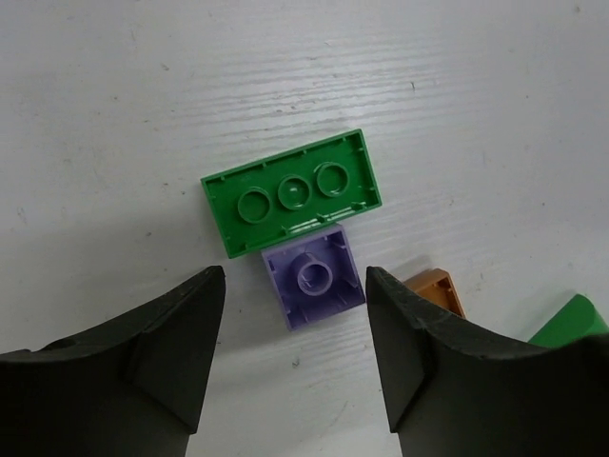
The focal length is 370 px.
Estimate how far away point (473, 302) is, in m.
0.178
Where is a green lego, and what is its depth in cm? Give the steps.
Position in the image: (271, 200)
Opposite edges: (215, 219), (371, 168)
Apparent size = sqrt((371 - 215)^2 + (219 - 168)^2) = 164 px
Real size ≈ 6.4 cm
Depth = focal length * real size / apparent size = 370 * 6.4 / 164 = 14.4 cm
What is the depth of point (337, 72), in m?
0.152
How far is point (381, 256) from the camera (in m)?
0.166
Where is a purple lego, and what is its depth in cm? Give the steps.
Position in the image: (311, 268)
Opposite edges: (276, 290), (354, 262)
Apparent size = sqrt((354 - 276)^2 + (290 - 262)^2) = 83 px
Real size ≈ 3.1 cm
Depth = focal length * real size / apparent size = 370 * 3.1 / 83 = 13.8 cm
